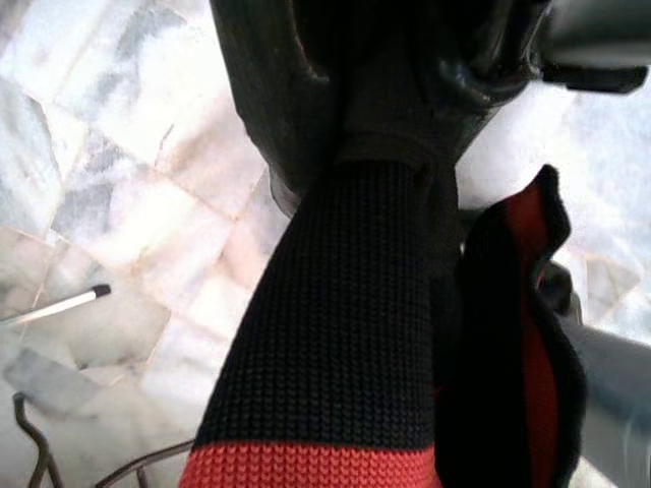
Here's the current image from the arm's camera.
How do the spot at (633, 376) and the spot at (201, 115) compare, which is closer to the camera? The spot at (633, 376) is the nearer one.
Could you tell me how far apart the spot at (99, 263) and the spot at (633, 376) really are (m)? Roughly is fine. I get 0.94 metres.
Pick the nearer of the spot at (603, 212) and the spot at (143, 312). It's the spot at (603, 212).
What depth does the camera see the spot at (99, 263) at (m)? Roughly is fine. Roughly 0.88 metres.
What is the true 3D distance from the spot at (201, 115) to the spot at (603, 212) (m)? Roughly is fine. Roughly 0.75 metres.
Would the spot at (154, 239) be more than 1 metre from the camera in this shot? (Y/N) N
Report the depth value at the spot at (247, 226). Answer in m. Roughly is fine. The depth is 0.81 metres.
